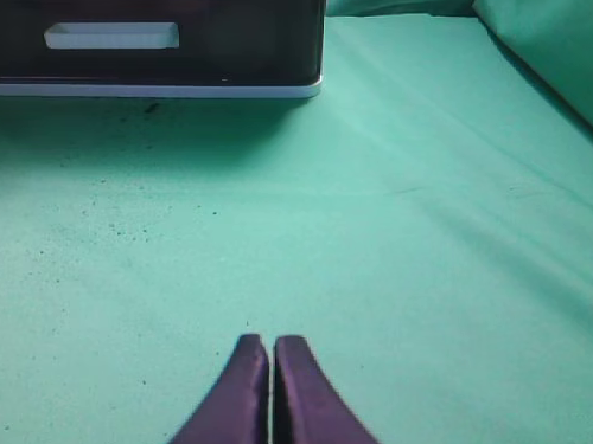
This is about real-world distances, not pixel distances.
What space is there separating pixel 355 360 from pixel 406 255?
0.269 ft

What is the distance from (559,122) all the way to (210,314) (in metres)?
0.32

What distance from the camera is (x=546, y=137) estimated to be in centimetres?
44.1

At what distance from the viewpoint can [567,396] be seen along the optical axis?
0.893 feet

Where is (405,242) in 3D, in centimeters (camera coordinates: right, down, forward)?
(6.5, 1.2, 35.1)

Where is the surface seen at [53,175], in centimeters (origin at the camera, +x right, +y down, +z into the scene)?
(-17.2, -3.3, 40.6)

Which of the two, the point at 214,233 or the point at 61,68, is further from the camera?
the point at 61,68

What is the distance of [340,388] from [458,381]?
55 millimetres

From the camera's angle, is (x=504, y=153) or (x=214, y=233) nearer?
(x=214, y=233)

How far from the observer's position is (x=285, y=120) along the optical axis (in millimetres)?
464

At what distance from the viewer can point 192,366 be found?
0.28 meters

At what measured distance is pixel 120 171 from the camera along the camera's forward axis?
41.1 cm

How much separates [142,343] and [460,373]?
0.510ft

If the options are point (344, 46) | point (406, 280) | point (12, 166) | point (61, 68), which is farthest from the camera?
point (344, 46)

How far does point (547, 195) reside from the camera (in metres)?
0.39

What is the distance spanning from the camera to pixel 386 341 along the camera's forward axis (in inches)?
11.60

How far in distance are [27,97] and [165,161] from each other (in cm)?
17.1

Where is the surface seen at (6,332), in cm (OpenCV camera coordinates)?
(-15.0, 5.7, 30.0)

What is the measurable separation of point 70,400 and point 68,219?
0.14 m

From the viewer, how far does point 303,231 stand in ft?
1.18

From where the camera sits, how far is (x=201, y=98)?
0.49m

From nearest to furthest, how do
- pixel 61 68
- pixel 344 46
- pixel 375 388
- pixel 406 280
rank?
pixel 375 388
pixel 406 280
pixel 61 68
pixel 344 46
